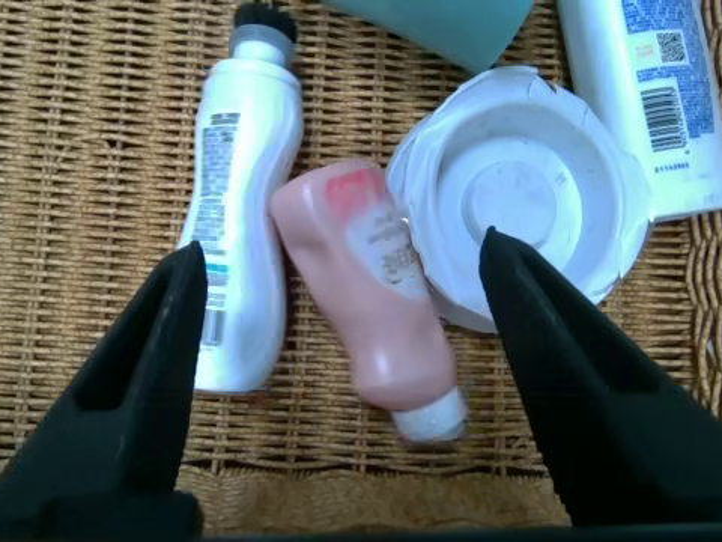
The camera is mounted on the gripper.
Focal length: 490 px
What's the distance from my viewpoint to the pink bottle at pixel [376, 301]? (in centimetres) 17.3 cm
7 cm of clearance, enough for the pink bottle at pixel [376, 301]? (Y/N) Y
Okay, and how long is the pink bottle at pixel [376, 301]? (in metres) 0.109 m
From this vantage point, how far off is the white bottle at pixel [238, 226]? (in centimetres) 17.5 cm
